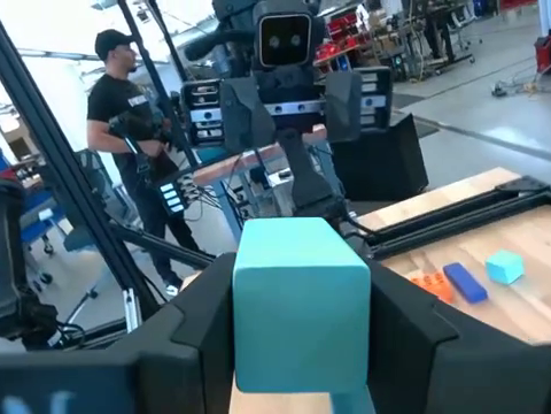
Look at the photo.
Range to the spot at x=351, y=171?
Roughly 263.6cm.
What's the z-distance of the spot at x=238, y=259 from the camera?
About 8.6cm.
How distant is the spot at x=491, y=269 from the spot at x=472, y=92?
Roughly 464.4cm.
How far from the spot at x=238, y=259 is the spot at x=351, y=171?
262.0cm
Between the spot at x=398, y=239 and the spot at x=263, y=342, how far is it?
About 62.0cm, straight-line.
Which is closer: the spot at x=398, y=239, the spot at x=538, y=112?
Looks like the spot at x=398, y=239.
